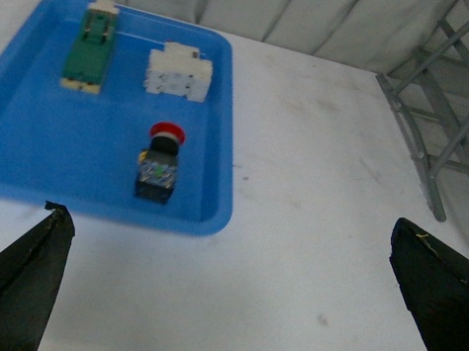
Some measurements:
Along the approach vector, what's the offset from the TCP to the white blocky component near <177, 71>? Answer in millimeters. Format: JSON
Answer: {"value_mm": 364}
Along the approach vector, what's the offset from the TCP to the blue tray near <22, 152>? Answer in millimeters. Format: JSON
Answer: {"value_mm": 244}
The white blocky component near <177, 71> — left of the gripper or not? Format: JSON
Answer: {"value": true}
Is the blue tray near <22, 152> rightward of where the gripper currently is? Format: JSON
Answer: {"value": false}
